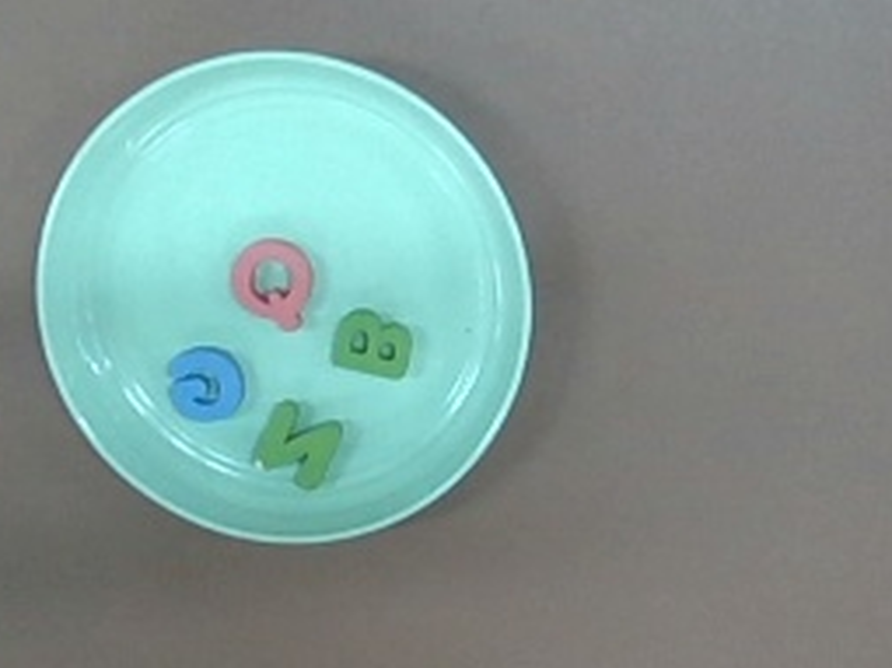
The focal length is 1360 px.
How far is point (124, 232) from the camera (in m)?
0.553
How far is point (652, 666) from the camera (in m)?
0.612
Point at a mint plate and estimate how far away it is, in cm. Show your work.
Position in the image: (292, 358)
Edges: (36, 299), (533, 299)
Apparent size = 533 - 36 = 497 px
True size ≈ 19.9 cm
Depth = focal length × true size / apparent size = 1360 × 19.9 / 497 = 54.5 cm
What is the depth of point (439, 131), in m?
0.524
